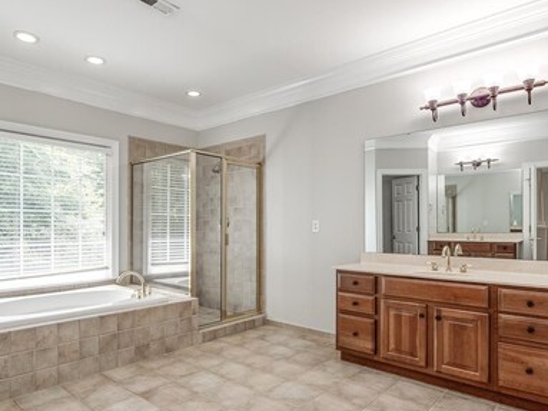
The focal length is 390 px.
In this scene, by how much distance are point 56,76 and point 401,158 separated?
3260mm

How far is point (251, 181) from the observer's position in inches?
175

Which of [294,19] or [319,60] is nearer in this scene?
[294,19]

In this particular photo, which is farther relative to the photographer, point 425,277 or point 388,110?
point 388,110

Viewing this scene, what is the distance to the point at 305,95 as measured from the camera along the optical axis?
4.05 meters

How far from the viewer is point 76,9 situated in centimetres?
262

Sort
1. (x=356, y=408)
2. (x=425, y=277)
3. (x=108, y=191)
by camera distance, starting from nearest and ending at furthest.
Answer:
(x=356, y=408)
(x=425, y=277)
(x=108, y=191)

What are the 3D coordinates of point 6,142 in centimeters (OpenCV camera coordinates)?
(-240, -56, 338)

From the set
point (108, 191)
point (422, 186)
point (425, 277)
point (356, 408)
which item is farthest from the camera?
point (108, 191)

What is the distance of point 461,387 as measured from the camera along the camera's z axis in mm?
2589

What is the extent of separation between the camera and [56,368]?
258 cm

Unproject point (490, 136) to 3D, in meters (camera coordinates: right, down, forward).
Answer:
(1.60, -0.50, 3.04)

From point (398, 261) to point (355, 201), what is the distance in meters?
0.68

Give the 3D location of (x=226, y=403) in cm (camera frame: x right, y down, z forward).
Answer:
(-30, 125, 236)

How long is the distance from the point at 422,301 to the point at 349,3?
2062 millimetres

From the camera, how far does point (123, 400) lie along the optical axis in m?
2.36

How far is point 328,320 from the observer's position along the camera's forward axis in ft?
12.4

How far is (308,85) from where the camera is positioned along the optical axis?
397 cm

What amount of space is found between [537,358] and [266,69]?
3.03 meters

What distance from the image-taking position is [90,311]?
2873 millimetres

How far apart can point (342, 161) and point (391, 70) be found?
2.82ft

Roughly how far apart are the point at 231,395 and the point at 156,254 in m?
2.14

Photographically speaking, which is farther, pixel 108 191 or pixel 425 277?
pixel 108 191
